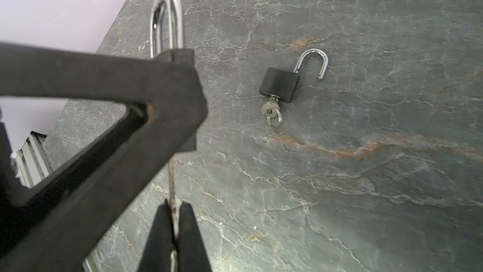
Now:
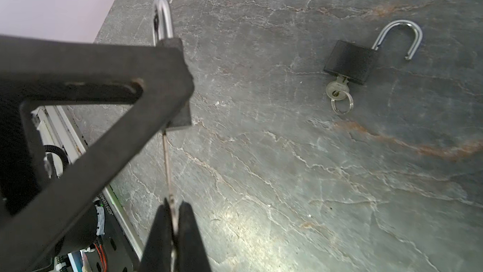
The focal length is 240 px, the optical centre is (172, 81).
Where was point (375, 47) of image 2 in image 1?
[295, 70]
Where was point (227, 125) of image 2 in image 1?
hidden
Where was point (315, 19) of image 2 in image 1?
[253, 53]
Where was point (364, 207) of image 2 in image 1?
[299, 212]
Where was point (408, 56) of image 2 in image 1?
[319, 76]
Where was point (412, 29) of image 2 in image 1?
[320, 55]
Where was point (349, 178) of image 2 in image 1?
[285, 186]
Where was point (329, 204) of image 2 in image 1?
[270, 213]
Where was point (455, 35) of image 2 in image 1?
[351, 58]
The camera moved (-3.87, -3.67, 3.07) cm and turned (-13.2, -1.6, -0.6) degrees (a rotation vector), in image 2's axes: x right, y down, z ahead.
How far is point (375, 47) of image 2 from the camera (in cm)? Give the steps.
In image 1: (295, 70)
Lens distortion: small
Without the rotation = (295, 70) rotated by (13.2, 1.6, 0.6) degrees = (309, 14)
Disparity in x = 309 - 375 = -66 px
Pixels from centre = 309 - 172 = 137 px
Depth = (focal length * move right - pixels from centre * move ahead) / disparity = (240 * (-3.87) - 137 * 3.07) / (-66) = (-928.8 - 420.59) / (-66) = -1349.39 / (-66) = 20.4 cm
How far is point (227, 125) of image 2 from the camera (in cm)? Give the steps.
In image 1: hidden, so can't triangulate
Estimated depth ~ 27.5 cm
